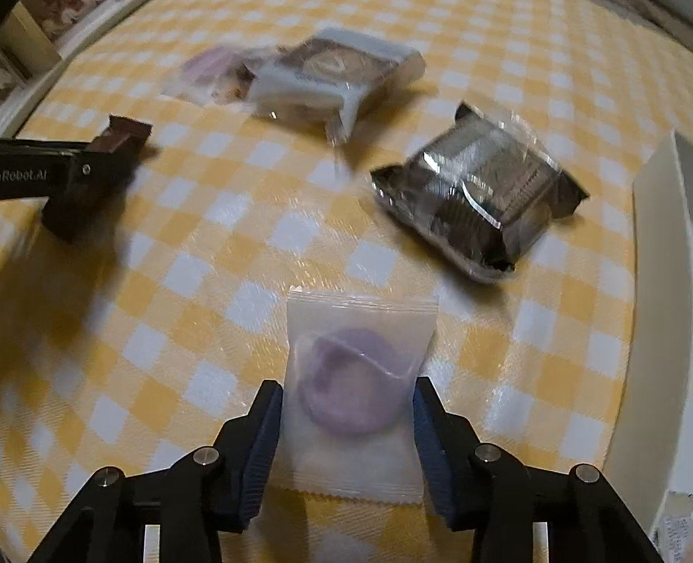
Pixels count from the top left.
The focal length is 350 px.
[request] How far does the camera sit from pixel x=487, y=557? Tell me briefly.
[reply] Pixel x=487, y=557 sits about 4.3 cm away.
[request] Depth estimate for pixel x=327, y=482, please. Tell me briefly.
[reply] Looks like 10.9 cm.
[request] How far into the scene is pixel x=556, y=176, counting from the camera? Tell me briefly.
[reply] 12.9 cm.
